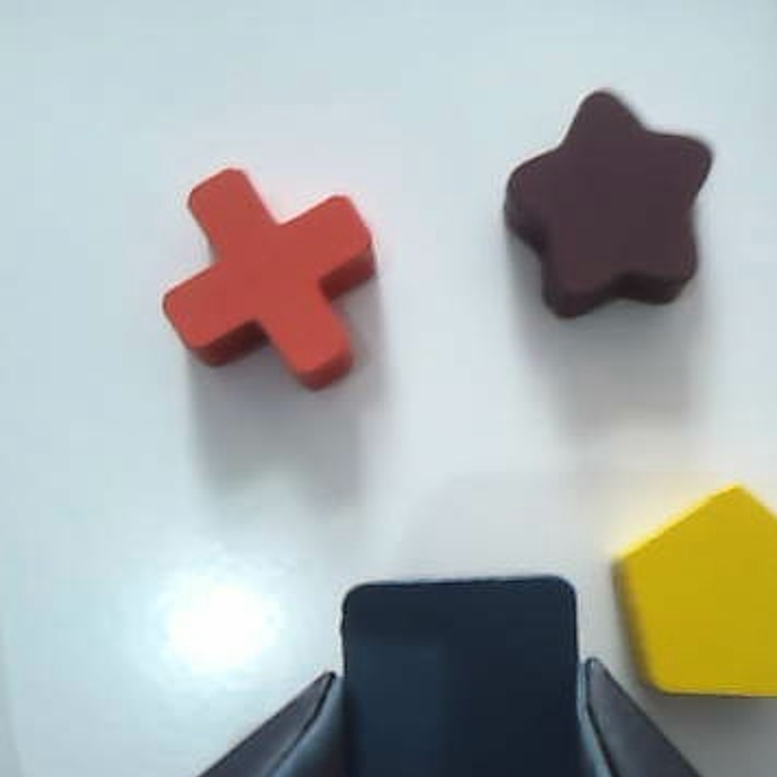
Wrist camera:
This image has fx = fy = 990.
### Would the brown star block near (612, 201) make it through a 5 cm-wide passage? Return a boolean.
true

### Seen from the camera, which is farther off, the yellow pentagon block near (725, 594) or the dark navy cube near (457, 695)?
the yellow pentagon block

